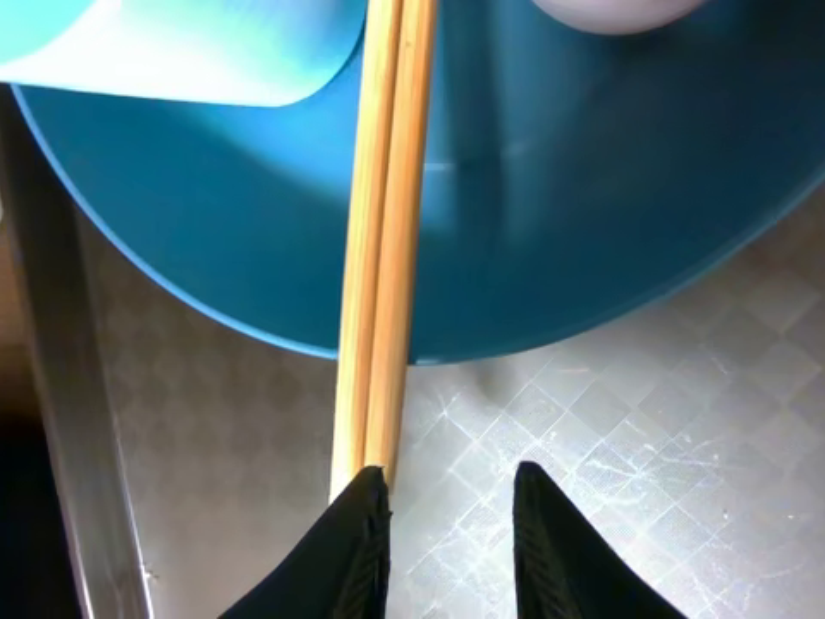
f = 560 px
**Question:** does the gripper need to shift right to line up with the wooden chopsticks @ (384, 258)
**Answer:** No

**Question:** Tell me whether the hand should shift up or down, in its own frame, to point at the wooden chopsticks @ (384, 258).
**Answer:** Up

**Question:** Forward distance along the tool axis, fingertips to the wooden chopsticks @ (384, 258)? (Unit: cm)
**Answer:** 3.0 centimeters

